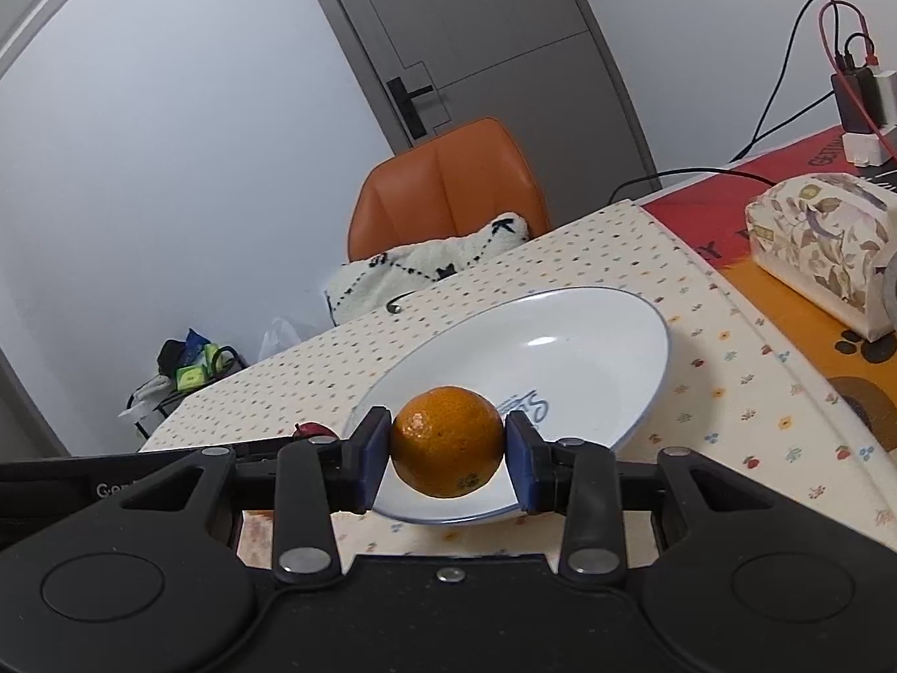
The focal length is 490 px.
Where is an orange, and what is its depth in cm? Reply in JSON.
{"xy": [446, 449], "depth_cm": 12.1}
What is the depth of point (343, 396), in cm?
45.5
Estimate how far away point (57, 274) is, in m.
1.915
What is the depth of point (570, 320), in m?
0.336
